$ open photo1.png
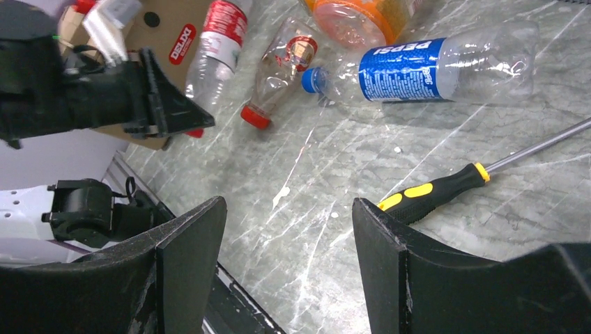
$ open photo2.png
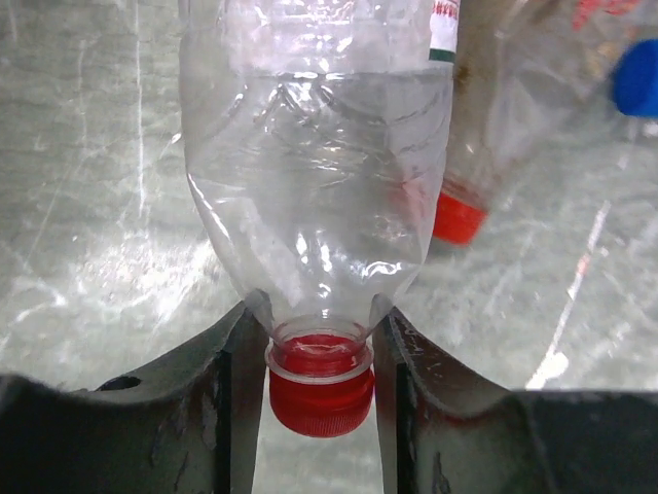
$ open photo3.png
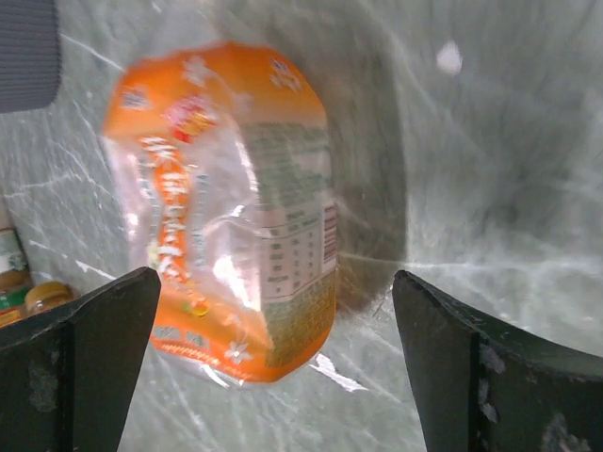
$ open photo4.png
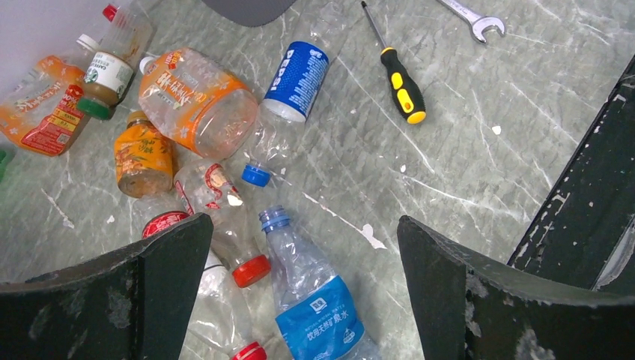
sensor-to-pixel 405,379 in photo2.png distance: 3.1 inches.
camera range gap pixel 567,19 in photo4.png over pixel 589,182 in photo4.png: 2.0 inches.
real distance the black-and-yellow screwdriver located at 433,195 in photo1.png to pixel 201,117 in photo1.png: 11.5 inches.
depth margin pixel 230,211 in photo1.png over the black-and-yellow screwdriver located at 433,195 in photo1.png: 7.0 inches.
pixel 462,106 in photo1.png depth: 11.2 inches.
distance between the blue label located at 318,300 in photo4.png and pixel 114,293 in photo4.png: 9.7 inches.
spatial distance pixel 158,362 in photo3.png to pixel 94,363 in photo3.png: 11.4 inches.
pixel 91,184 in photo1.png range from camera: 17.3 inches.
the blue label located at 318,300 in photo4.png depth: 12.0 inches.
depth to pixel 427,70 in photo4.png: 15.1 inches.
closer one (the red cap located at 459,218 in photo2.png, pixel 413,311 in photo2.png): The red cap located at 459,218 in photo2.png.
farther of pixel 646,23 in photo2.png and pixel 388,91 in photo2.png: Pixel 646,23 in photo2.png.
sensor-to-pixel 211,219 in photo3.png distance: 6.6 inches.
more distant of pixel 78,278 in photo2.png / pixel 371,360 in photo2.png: Pixel 78,278 in photo2.png.
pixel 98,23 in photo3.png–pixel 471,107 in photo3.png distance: 10.3 inches.
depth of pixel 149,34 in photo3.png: 10.0 inches.
